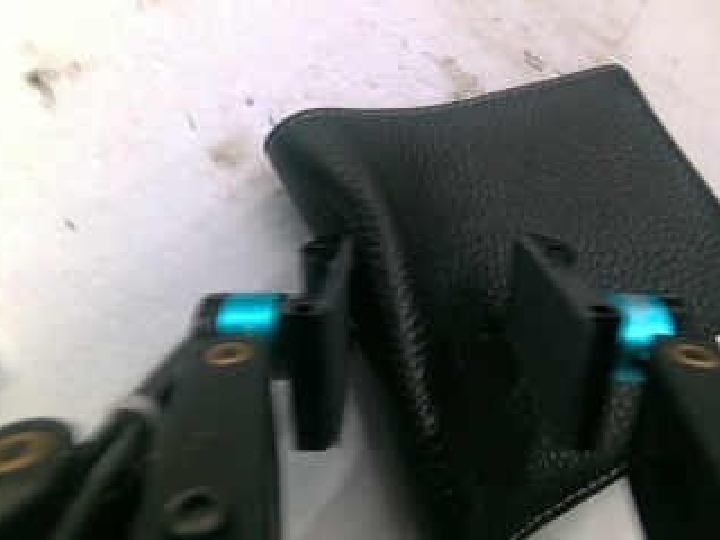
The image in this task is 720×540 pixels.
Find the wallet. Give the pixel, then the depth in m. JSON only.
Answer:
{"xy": [541, 203], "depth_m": 0.121}

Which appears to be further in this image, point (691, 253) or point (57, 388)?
point (691, 253)

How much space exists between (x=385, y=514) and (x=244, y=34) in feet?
0.44

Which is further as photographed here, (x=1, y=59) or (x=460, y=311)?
(x=1, y=59)

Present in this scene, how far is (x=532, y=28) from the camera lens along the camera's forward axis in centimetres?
16.8

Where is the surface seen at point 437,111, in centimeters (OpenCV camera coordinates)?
(2.0, -4.1, 12.6)

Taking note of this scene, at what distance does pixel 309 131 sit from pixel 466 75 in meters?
0.08

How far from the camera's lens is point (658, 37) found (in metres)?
0.18

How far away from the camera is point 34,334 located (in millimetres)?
104

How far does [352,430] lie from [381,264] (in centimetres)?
3.8

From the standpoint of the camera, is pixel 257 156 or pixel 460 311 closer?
pixel 460 311

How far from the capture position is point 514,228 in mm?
114

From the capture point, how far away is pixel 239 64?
0.462 ft

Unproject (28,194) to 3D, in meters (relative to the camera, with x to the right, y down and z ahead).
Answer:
(-0.076, -0.017, 0.116)

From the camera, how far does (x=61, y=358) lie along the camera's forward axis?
10.3 cm

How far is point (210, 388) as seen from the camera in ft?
0.20

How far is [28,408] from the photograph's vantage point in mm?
98

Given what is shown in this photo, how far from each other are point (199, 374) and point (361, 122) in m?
0.07
